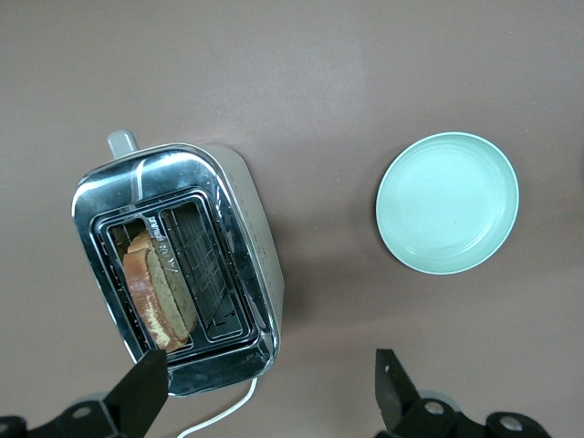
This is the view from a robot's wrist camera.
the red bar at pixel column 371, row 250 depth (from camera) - not in the image
measured distance pixel column 139, row 235 to pixel column 474, row 186 - 0.439 m
the chrome two-slot toaster at pixel column 182, row 275 camera depth - 0.344 m
direct distance pixel column 363, row 297–pixel column 343, row 128 - 0.253 m
